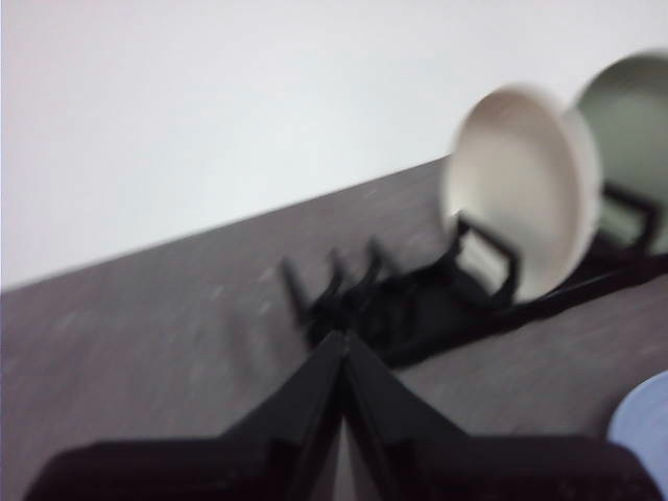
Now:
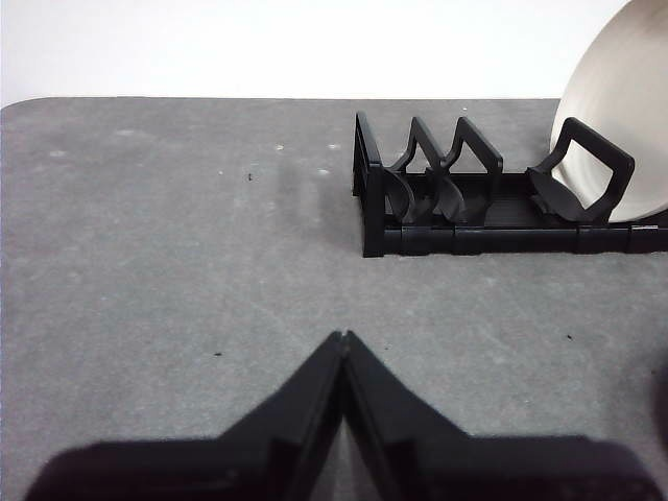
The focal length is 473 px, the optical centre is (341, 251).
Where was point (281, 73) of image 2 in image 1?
[200, 207]
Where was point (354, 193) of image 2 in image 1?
[298, 326]
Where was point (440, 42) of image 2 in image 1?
[335, 140]
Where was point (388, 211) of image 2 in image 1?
hidden
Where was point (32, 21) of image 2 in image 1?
out of view
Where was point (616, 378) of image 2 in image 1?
hidden
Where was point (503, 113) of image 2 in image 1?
[408, 187]
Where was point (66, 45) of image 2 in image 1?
out of view
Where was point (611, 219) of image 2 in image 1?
[519, 301]
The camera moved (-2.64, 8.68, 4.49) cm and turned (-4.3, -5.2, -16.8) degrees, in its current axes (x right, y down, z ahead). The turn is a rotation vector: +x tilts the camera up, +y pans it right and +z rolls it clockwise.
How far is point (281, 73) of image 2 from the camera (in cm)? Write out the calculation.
Same point in image 1: (200, 207)
Lens distortion: small
Without the rotation = (200, 207) rotated by (4.3, 5.2, 16.8) degrees = (267, 140)
Shift in y = 140 - 73 = 67 px
Pixels from centre = 140 - 251 = -111 px
Depth = (focal length * move down - pixels from centre * move ahead) / shift = (473 * 8.68 - (-111) * 4.49) / 67 = (4105.64 - (-498.39)) / 67 = 4604.03 / 67 = 68.7 cm
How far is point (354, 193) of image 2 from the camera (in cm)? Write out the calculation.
Same point in image 1: (298, 326)
Lens distortion: small
Without the rotation = (298, 326) rotated by (4.3, 5.2, 16.8) degrees = (326, 281)
Shift in y = 281 - 193 = 88 px
Pixels from centre = 281 - 251 = 30 px
Depth = (focal length * move down - pixels from centre * move ahead) / shift = (473 * 8.68 - 30 * 4.49) / 88 = (4105.64 - 134.7) / 88 = 3970.94 / 88 = 45.1 cm
